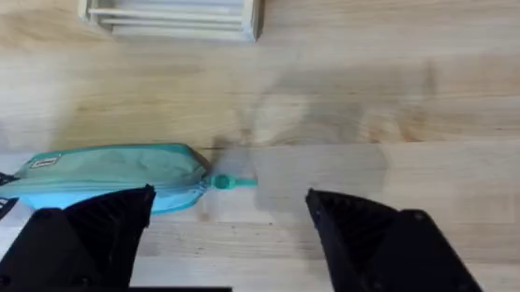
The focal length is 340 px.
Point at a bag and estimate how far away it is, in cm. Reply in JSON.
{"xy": [65, 177], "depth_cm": 36.2}
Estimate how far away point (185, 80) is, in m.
0.413
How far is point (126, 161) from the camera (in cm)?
38.2
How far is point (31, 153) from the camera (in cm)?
45.7
